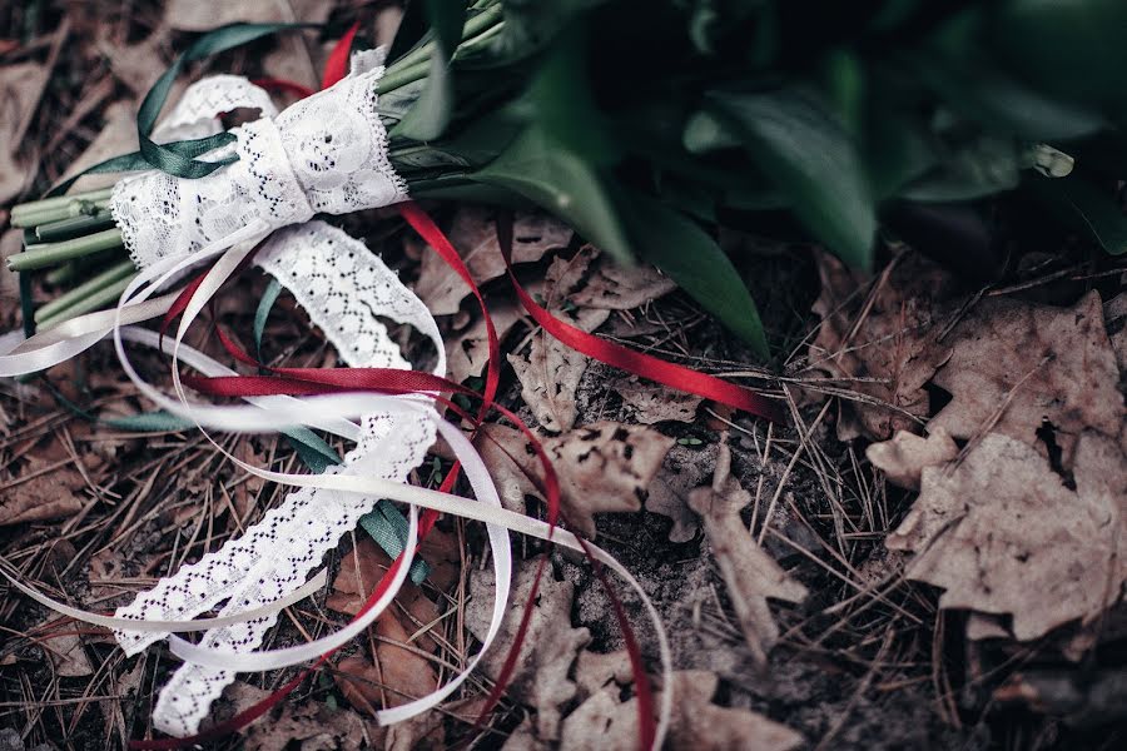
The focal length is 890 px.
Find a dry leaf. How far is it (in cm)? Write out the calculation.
Position in the image: (741, 557)
Endpoints: (721, 442), (764, 665)
Size in pixels = sqrt((764 - 721)^2 + (665 - 442)^2) = 227 px
Actual size ≈ 7.7 cm
Distance from the camera = focal length * actual size / size in pixels = 890 * 7.7 / 227 = 30.2 cm
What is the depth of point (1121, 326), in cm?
30.9
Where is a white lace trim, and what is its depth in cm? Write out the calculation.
Position in the image: (304, 511)
Endpoints: (180, 732), (383, 267)
Size in pixels = sqrt((383 - 180)^2 + (732 - 267)^2) = 507 px
Actual size ≈ 19.1 cm
Distance from the camera = focal length * actual size / size in pixels = 890 * 19.1 / 507 = 33.5 cm
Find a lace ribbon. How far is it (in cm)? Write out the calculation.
Position in the image: (266, 165)
Endpoints: (115, 218), (381, 123)
Size in pixels = sqrt((381 - 115)^2 + (218 - 123)^2) = 282 px
Actual size ≈ 11.1 cm
Distance from the camera = focal length * actual size / size in pixels = 890 * 11.1 / 282 = 35.0 cm
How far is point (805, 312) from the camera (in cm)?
34.8
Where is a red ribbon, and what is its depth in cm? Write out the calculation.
Position in the image: (630, 356)
Endpoints: (505, 268), (780, 421)
Size in pixels = sqrt((780 - 505)^2 + (421 - 268)^2) = 315 px
Actual size ≈ 11.6 cm
Distance from the camera = focal length * actual size / size in pixels = 890 * 11.6 / 315 = 32.8 cm
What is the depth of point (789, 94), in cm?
27.2
